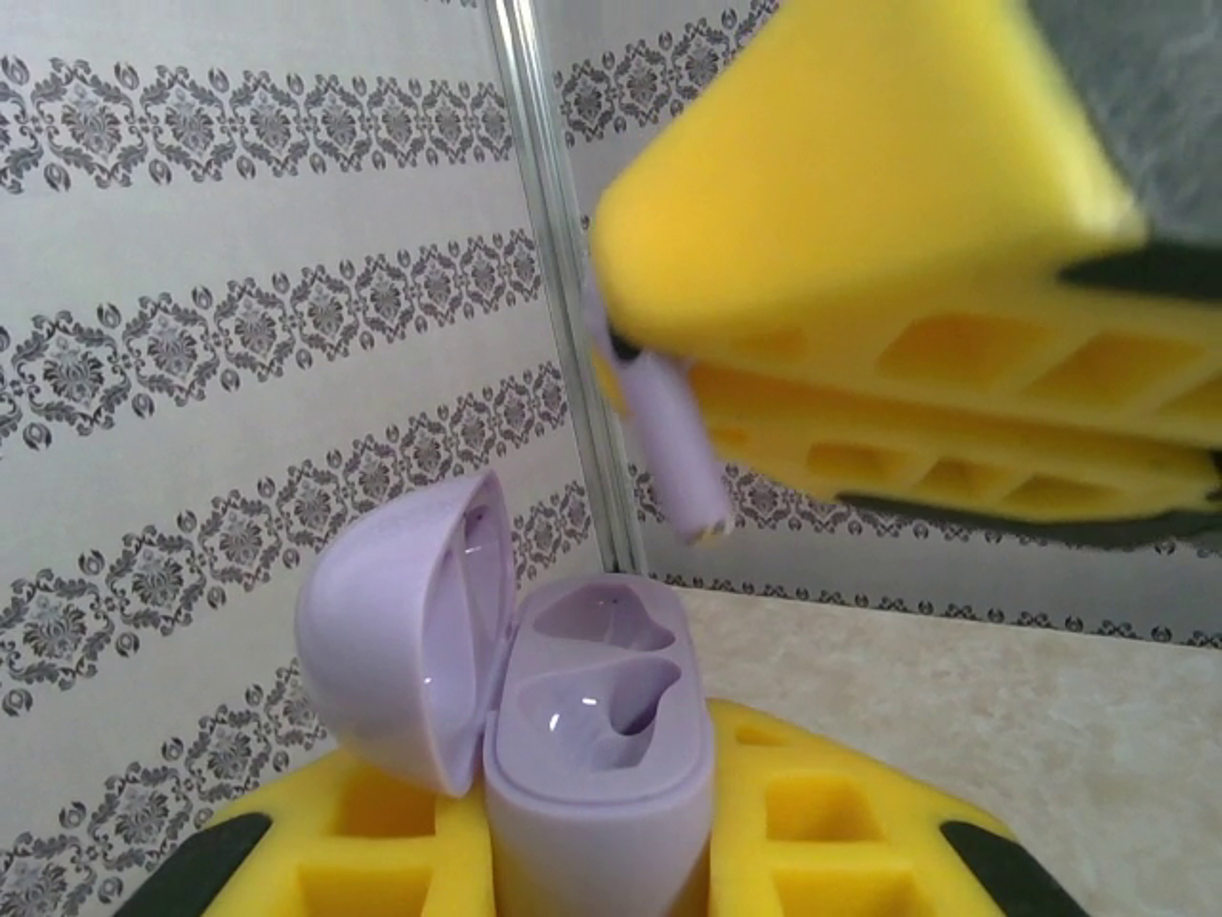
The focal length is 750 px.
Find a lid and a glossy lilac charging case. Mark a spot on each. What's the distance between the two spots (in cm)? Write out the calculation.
Lid: pixel (405, 606), depth ≈ 5.9 cm
Glossy lilac charging case: pixel (566, 692), depth ≈ 7.3 cm
Offset in the image plane ≈ 1.6 cm
Depth offset = 7.3 − 5.9 = 1.4 cm
Straight-line distance = √(offset in the image plane² + depth offset²) = √(1.6² + 1.4²) = 2.1 cm
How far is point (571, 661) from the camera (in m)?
0.08
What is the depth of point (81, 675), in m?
0.43
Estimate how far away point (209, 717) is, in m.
0.49
